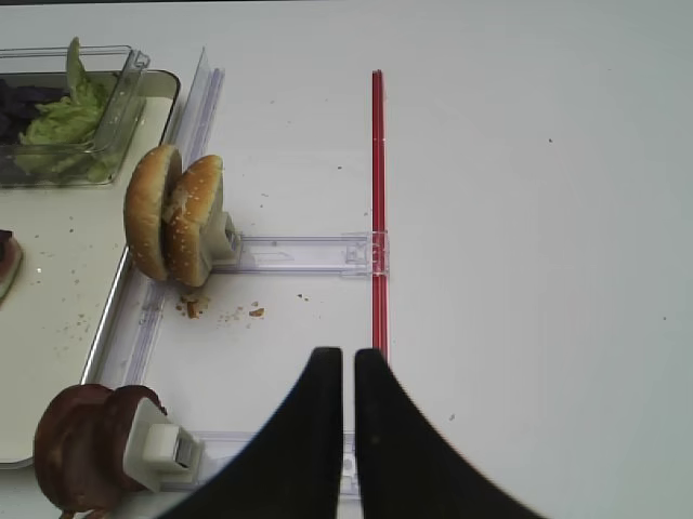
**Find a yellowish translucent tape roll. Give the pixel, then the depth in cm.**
I can't tell, because I don't see any yellowish translucent tape roll.

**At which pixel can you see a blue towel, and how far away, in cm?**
I can't see the blue towel here.

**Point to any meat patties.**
(75, 443)

